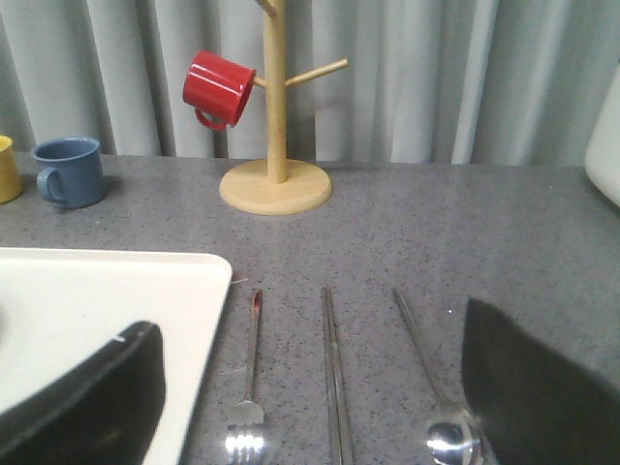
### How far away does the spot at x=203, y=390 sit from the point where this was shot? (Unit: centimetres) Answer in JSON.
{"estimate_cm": 35.5}

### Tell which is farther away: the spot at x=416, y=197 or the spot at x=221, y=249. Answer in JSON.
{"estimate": "spot at x=416, y=197"}

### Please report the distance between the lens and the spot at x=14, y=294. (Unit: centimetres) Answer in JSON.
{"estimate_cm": 44.1}

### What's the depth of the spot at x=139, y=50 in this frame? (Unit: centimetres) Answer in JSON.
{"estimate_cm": 68.8}

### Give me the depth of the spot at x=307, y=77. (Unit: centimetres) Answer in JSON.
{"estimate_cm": 56.5}

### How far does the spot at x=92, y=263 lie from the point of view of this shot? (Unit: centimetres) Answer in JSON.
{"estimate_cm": 48.3}

